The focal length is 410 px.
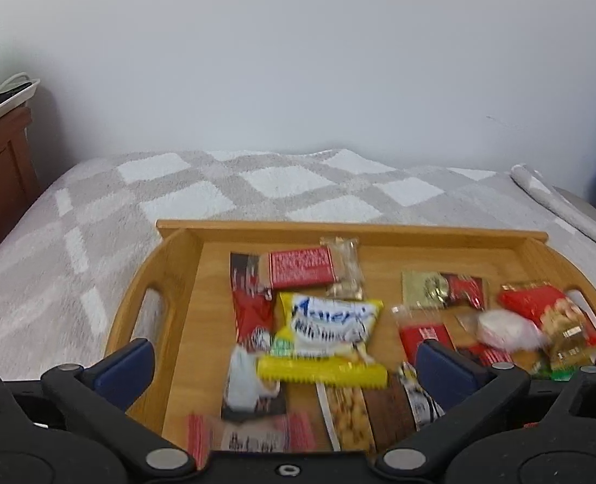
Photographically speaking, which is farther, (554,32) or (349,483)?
(554,32)

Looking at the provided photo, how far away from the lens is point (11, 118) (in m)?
0.422

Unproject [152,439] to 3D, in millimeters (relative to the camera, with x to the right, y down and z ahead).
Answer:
(-26, 36, 64)

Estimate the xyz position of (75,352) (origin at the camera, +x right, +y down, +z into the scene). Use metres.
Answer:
(-0.164, 0.082, 0.259)

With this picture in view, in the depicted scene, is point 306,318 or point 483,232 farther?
point 483,232

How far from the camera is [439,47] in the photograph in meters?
0.492

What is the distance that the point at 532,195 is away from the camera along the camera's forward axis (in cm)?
50.0

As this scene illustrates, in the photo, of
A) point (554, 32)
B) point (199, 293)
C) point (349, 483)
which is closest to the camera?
point (349, 483)

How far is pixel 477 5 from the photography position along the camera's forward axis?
44.8 centimetres

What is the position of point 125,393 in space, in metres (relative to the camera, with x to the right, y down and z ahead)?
(-0.053, 0.047, 0.111)

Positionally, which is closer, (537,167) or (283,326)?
(283,326)

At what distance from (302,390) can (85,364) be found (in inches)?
6.07

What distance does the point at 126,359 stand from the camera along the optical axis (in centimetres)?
11.5

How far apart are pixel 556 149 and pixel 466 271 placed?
1.382ft

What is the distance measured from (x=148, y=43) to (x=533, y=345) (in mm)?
563

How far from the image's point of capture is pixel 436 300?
29.6cm

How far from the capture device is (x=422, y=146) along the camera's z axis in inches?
23.15

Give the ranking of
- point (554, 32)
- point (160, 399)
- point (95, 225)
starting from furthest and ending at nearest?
point (554, 32) → point (95, 225) → point (160, 399)

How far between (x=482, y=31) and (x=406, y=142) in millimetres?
207

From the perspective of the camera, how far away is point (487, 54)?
49.2 centimetres

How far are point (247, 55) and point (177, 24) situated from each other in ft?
0.351

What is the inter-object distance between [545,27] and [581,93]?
13.4 centimetres

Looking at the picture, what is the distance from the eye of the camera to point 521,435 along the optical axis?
0.061 m
